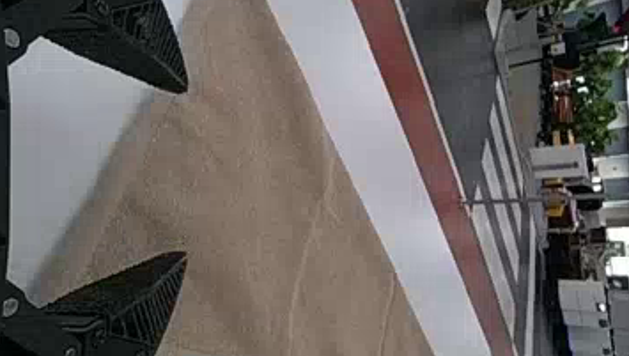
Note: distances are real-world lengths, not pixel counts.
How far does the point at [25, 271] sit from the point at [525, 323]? 21.6 feet
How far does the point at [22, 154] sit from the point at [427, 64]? 11.1 feet
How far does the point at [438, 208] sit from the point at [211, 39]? 9.7 feet
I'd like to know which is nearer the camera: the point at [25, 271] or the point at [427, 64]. the point at [25, 271]
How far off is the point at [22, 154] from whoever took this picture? 0.7 feet
